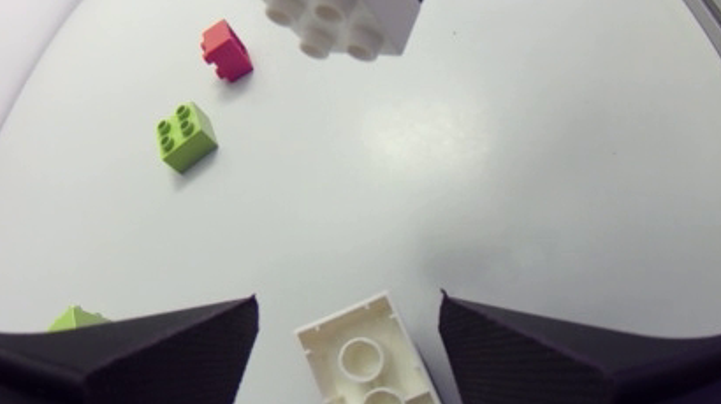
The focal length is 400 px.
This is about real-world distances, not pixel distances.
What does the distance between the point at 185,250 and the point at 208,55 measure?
0.124m

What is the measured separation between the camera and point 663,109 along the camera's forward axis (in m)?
0.152

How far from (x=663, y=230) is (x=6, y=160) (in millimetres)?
662

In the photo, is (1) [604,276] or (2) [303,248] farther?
(2) [303,248]

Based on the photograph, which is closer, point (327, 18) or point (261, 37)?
point (327, 18)

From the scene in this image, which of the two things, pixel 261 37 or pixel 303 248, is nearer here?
pixel 303 248

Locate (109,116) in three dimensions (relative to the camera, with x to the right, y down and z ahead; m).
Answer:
(-0.223, -0.077, 0.301)

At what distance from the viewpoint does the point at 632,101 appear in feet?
0.525

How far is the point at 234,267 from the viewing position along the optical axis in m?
0.189

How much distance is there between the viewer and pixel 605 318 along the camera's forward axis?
0.417ft

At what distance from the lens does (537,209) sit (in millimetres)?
155

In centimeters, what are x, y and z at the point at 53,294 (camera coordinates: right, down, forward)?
(-23.0, 7.0, 22.9)

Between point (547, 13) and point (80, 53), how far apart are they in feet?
1.824

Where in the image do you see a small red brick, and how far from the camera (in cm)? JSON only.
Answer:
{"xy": [225, 46], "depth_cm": 23.2}

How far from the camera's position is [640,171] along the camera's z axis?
146mm

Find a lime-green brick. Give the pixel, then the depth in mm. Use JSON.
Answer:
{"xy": [190, 134], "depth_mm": 216}

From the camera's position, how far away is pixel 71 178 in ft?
0.932

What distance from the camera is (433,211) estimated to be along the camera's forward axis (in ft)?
0.557

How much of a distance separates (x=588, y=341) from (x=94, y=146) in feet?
1.193
